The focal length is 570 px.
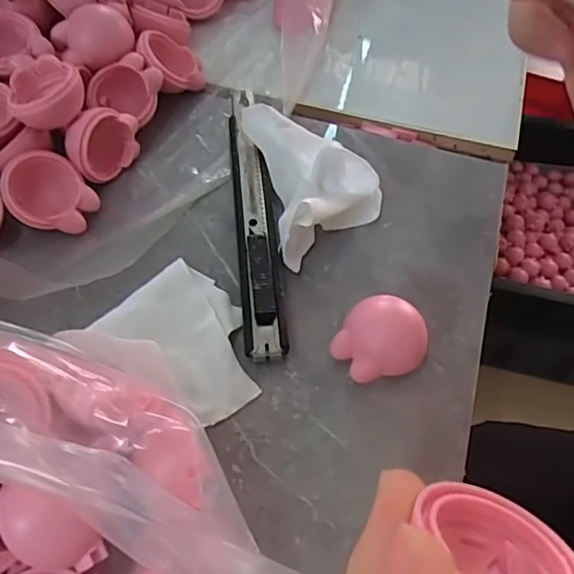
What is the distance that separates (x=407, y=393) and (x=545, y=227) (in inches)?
37.18

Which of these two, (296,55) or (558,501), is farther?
(558,501)

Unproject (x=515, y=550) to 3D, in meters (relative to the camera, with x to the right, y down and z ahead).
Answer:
(0.042, 0.048, 0.104)

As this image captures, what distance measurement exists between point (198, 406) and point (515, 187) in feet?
3.399

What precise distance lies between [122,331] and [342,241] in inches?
3.58

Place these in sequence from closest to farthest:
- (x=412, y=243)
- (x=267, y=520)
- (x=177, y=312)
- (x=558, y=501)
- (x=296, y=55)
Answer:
(x=267, y=520) → (x=177, y=312) → (x=412, y=243) → (x=296, y=55) → (x=558, y=501)

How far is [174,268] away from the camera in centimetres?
20.8

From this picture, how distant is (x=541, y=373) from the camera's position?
1.024 metres

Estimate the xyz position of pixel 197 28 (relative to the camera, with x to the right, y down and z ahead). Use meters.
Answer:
(-0.046, -0.133, 0.295)

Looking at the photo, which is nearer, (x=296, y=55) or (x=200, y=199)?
(x=200, y=199)

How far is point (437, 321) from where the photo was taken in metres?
0.212

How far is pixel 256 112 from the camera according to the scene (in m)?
0.236

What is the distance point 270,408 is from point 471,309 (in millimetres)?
84

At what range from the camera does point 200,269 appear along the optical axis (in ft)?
0.726

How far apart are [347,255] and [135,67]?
0.123 meters

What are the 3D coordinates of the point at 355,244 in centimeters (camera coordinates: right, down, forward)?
(2.7, -1.7, 22.8)

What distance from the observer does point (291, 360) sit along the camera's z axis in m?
0.202

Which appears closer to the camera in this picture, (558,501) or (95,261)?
(95,261)

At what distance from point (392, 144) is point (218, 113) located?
81mm

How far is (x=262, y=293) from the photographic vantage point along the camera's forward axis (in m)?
0.202

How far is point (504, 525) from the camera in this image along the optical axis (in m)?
0.107

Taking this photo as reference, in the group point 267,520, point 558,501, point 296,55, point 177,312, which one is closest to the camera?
point 267,520

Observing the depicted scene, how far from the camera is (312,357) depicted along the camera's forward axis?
20.3 cm
